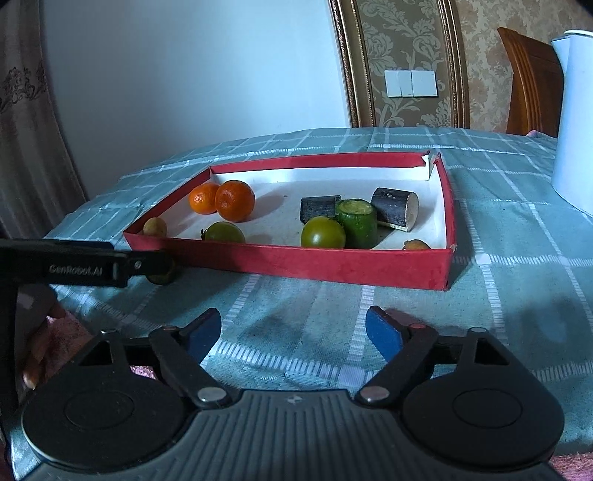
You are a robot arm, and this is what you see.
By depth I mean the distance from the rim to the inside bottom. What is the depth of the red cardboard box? 0.032 meters.
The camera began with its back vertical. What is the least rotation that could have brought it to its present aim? 33 degrees.
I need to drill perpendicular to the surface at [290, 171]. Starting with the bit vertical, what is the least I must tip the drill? 69 degrees.
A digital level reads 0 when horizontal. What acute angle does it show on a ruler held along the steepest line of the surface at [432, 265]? 88 degrees.
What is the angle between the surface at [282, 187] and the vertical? 87 degrees.
